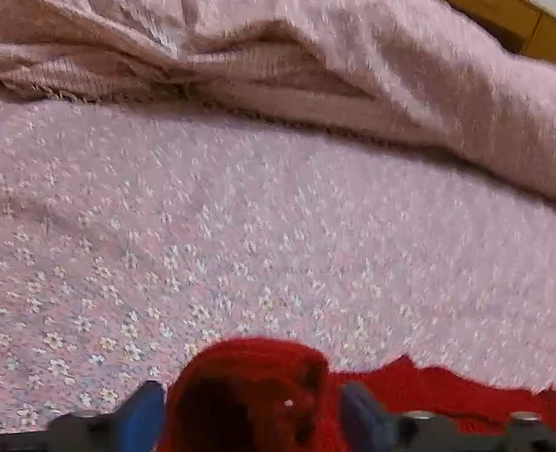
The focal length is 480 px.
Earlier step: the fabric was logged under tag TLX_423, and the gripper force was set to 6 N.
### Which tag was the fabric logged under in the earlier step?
Tag TLX_423

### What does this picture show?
A red fabric item lies near the gripper on a pale pink flowered sheet, with a bunched-up pink cover behind it.

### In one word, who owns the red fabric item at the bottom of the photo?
Unknown

### farther from camera: the rumpled pink quilt at (254, 18) or the pink flowered bedsheet at (60, 275)?
The rumpled pink quilt.

### Could you estimate how far the point at (544, 22) is from the camera? (in inches) Round it.
~76 inches.

### I want to know how far point (517, 15) is from the camera. (in inches) Round it.
~77 inches.

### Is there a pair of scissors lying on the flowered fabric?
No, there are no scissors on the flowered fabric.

### Estimate the real-world distance between the pink flowered bedsheet at (60, 275) and the rumpled pink quilt at (254, 18). (in inches) Round it.
~13 inches.

